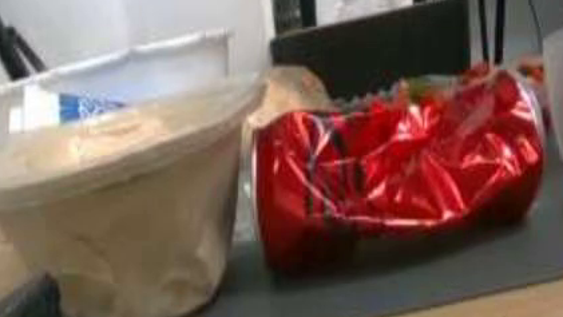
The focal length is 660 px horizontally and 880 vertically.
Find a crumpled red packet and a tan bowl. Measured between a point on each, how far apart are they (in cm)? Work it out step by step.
Crumpled red packet: pixel (396, 170), depth ≈ 30.3 cm
Tan bowl: pixel (117, 209), depth ≈ 23.3 cm
Difference in the image plane ≈ 11.4 cm
Depth difference = 30.3 - 23.3 = 7.0 cm
Straight-line distance = √(difference in the image plane² + depth difference²) = √(11.4² + 7.0²) = 13.4 cm
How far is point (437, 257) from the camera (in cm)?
28.3
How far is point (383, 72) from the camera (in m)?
0.733
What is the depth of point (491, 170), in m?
0.280
